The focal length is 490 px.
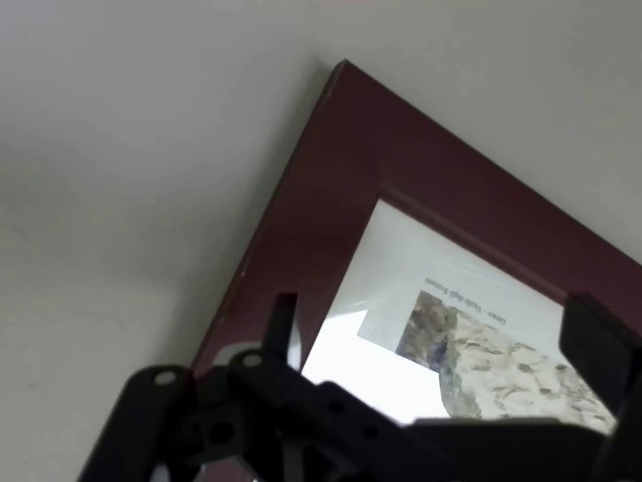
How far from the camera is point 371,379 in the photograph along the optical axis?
0.21 metres

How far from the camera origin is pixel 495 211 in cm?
22.2

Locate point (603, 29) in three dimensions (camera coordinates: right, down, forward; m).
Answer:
(0.144, -0.108, 0.245)

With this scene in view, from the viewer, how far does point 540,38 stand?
233 millimetres

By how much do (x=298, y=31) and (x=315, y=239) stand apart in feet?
0.27

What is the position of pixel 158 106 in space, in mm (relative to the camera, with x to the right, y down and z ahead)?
(-59, -49, 181)

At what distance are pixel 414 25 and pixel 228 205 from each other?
0.368 feet

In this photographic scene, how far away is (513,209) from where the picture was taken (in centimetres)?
22.6

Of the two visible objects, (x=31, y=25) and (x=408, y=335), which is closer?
(x=31, y=25)

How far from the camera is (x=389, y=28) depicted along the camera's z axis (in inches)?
8.20

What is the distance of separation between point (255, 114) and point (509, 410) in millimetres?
183

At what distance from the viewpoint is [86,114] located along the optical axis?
0.17 meters

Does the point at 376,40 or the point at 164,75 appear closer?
the point at 164,75

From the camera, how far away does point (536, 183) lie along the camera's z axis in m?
0.24

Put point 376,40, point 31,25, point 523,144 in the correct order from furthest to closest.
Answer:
point 523,144, point 376,40, point 31,25

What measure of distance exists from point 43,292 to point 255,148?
9.1 cm

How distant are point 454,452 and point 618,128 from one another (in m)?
0.23

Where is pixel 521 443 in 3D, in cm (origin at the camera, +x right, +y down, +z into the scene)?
(3.7, 3.7, 8.9)

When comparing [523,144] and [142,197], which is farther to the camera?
[523,144]

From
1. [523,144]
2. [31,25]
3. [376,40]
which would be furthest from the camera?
[523,144]

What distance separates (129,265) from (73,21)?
0.09 metres

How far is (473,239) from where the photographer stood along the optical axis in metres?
0.22

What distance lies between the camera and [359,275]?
0.20 meters
